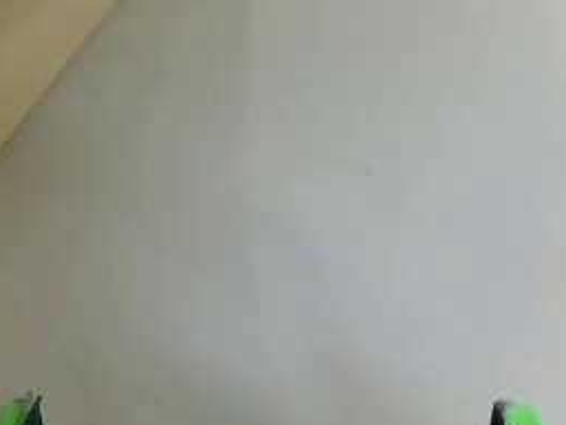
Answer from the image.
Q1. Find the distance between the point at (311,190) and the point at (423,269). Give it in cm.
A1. ~4.7 cm.

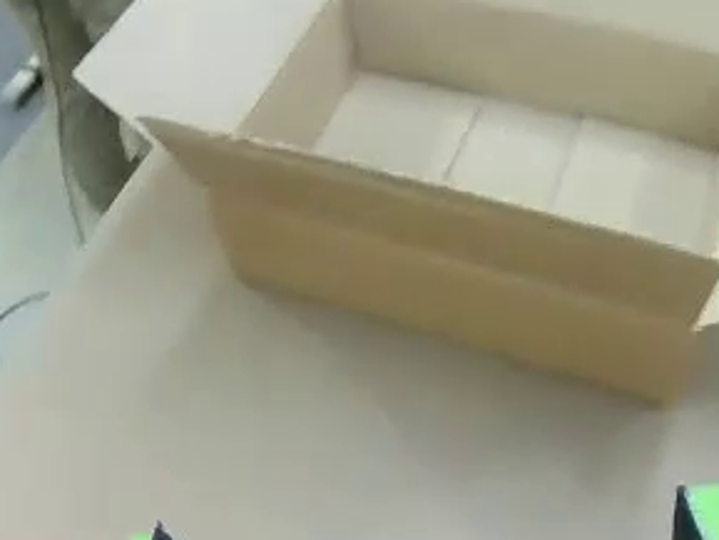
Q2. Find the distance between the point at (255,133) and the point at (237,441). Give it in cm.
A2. ~23.5 cm.

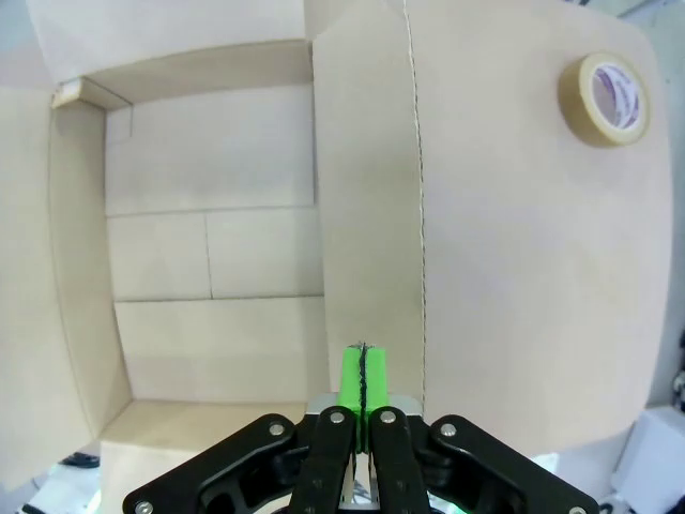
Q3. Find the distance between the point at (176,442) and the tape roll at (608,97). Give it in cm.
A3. ~63.1 cm.

